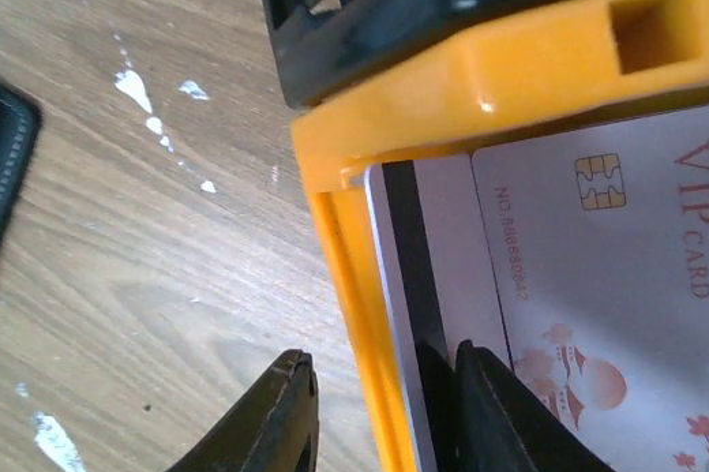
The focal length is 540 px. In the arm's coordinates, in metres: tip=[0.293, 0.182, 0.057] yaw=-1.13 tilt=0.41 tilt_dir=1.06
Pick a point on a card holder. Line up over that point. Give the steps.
Card holder: at (14, 118)
Where the gripper would land: (393, 365)
Gap right in the picture ≈ -0.123 m
Gap up in the picture ≈ 0.049 m
Picture right, in the arm's axes = (cos(yaw), sin(yaw)) = (cos(-1.13), sin(-1.13)) = (0.427, -0.904)
Picture up, in the arm's axes = (-sin(yaw), cos(yaw)) = (0.904, 0.427)
Move = gap right * picture right + gap up * picture up = -0.123 * (0.427, -0.904) + 0.049 * (0.904, 0.427) = (-0.008, 0.132) m
Target = tip + move = (0.293, 0.182) + (-0.008, 0.132) = (0.285, 0.314) m
Length of the move = sqrt((-0.008)^2 + 0.132^2) = 0.132 m
Lined up already (within 0.02 m)? 0.132 >= 0.02, so no
